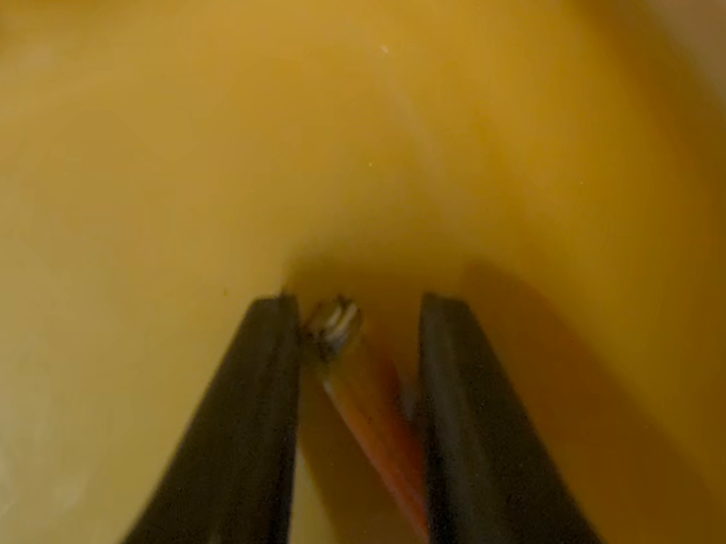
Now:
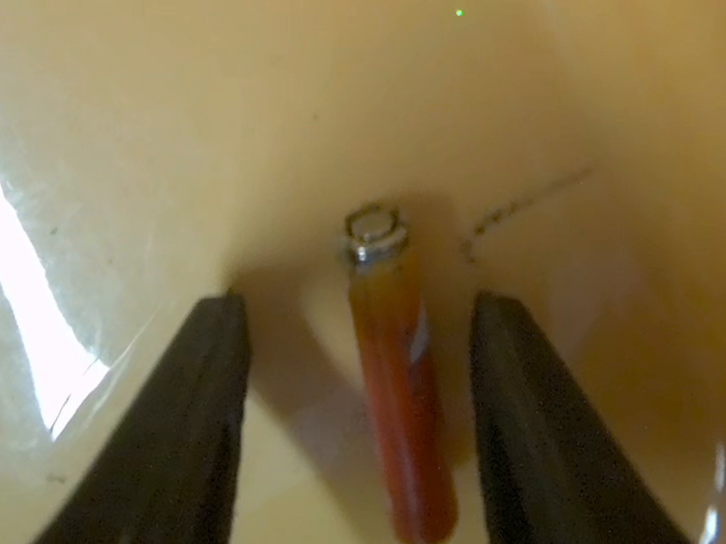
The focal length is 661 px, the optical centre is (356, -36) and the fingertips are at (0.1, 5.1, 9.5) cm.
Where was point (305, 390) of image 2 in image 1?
out of view
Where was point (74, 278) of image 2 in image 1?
out of view
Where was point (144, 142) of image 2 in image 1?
[50, 315]
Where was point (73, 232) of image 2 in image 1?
out of view
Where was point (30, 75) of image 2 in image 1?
out of view
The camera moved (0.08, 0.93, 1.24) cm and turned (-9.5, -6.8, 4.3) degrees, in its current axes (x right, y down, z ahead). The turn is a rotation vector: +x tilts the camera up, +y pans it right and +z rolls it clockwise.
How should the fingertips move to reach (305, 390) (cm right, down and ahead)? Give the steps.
Match in image 1: out of view, so can't triangulate
Depth ≈ 9.9 cm
Right of the camera ≈ -0.8 cm
Down from the camera ≈ 6.0 cm
Offset = (right, down, depth) - fingertips = (-0.8, 6.0, 9.9) - (0.1, 5.1, 9.5) = (-0.9, 0.9, 0.4) cm
Between the fingers? yes
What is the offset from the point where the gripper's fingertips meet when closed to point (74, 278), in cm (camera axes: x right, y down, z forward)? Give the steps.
Match in image 1: out of view, so can't triangulate
Depth ≈ 9.7 cm
Right of the camera ≈ -4.1 cm
Down from the camera ≈ 4.3 cm
Offset = (right, down, depth) - fingertips = (-4.1, 4.3, 9.7) - (0.1, 5.1, 9.5) = (-4.2, -0.8, 0.2) cm
Between the fingers? maybe
